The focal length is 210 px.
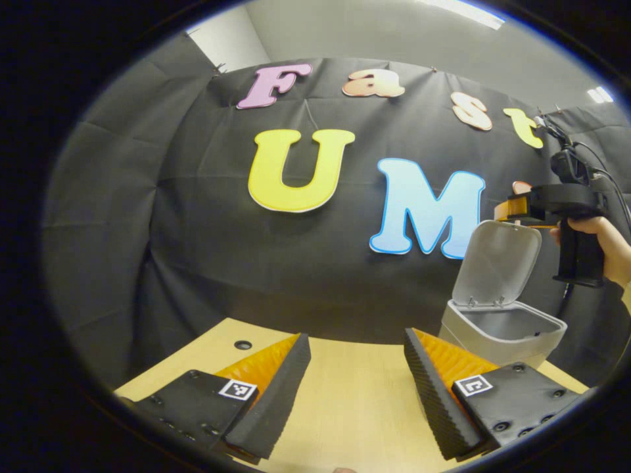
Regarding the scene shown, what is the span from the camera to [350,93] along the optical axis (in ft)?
2.27

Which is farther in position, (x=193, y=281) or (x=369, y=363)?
(x=193, y=281)

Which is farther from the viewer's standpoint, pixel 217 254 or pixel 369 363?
pixel 217 254

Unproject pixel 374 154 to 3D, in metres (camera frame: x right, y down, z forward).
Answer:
(0.195, -0.324, 0.655)

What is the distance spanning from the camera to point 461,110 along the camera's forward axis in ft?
2.03

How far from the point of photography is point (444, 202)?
616 millimetres

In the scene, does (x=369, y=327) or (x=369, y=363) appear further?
(x=369, y=327)

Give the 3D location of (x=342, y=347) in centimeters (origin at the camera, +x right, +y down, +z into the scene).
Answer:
(8.1, 44.4, 64.5)

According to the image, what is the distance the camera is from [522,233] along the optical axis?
0.30 metres

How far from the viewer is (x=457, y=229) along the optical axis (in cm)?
60.6

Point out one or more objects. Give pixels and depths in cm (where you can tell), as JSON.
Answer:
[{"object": "cloth wall", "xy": [196, 249], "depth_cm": 71.7}, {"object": "bin", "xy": [501, 328]}, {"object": "bright ceiling light strip", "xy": [460, 8]}, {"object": "wooden table", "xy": [353, 401], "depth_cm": 36.0}]

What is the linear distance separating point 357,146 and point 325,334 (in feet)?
2.53

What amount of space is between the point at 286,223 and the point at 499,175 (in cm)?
90.9

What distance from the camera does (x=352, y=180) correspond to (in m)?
0.66

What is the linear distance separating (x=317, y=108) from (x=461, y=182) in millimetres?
641

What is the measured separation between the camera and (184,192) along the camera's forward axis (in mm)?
722

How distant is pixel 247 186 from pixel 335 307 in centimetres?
56.4

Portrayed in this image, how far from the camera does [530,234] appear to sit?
0.30 metres
